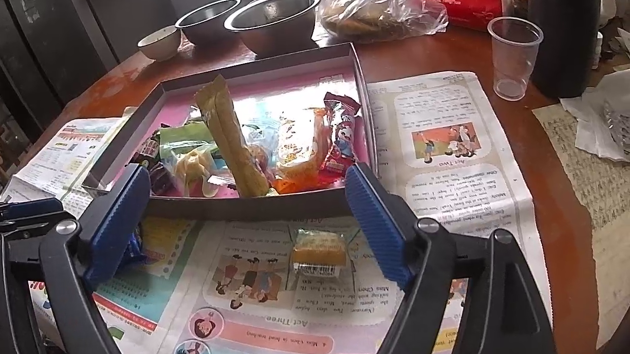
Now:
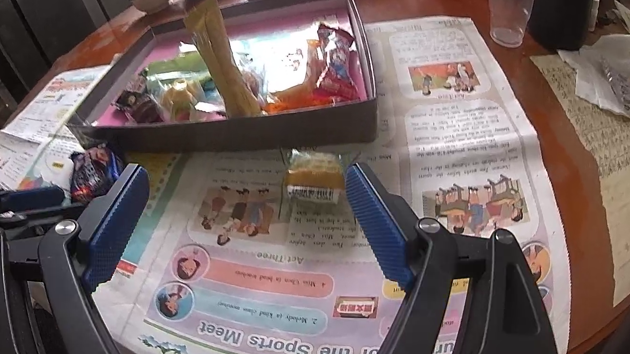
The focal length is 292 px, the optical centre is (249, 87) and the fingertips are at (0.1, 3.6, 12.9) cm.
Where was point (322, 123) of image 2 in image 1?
[326, 197]
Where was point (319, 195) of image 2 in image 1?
[321, 271]
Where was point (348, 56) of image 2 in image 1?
[354, 126]
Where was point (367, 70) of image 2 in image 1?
[371, 141]
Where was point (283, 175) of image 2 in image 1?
[290, 248]
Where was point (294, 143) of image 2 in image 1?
[301, 216]
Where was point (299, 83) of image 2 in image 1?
[306, 161]
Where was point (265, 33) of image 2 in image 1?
[273, 93]
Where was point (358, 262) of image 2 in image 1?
[355, 325]
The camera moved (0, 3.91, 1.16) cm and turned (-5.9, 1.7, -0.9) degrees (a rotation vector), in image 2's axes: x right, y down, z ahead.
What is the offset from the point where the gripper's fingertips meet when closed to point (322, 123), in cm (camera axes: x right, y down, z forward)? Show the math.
In image 1: (326, 197)
Lens distortion: too large to triangulate
Depth ≈ 19.3 cm
Right of the camera = (x - centre x) · depth / focal length = (322 - 249) · 19.3 / 292 = 4.8 cm
Down from the camera = (y - centre y) · depth / focal length = (123 - 87) · 19.3 / 292 = 2.4 cm
Offset = (right, down, depth) - fingertips = (4.8, 2.4, 19.3) - (0.1, 3.6, 12.9) = (4.7, -1.2, 6.4) cm
Between the fingers? no
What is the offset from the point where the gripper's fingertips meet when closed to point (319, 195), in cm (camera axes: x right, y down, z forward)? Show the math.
In image 1: (321, 271)
Lens distortion: too large to triangulate
Depth ≈ 15.4 cm
Right of the camera ≈ 3.9 cm
Down from the camera ≈ 6.1 cm
Offset = (right, down, depth) - fingertips = (3.9, 6.1, 15.4) - (0.1, 3.6, 12.9) = (3.8, 2.5, 2.5) cm
Between the fingers? no
